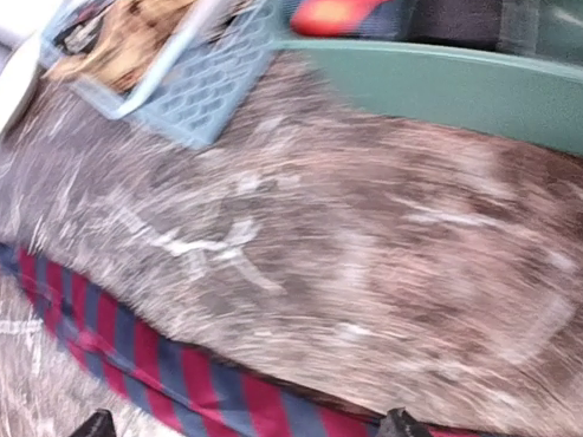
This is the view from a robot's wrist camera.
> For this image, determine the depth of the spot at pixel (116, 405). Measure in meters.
Around 0.275 meters
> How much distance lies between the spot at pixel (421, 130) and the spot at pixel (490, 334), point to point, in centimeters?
Around 11.9 centimeters
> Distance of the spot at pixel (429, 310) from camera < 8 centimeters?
Nope
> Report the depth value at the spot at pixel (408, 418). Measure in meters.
Around 0.086 meters
